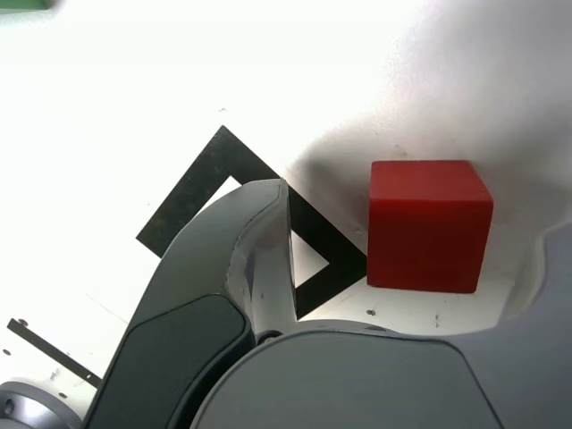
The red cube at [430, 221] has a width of 1.5 inches.
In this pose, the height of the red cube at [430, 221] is 1.7 inches.
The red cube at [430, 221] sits 4.6 inches from the camera.
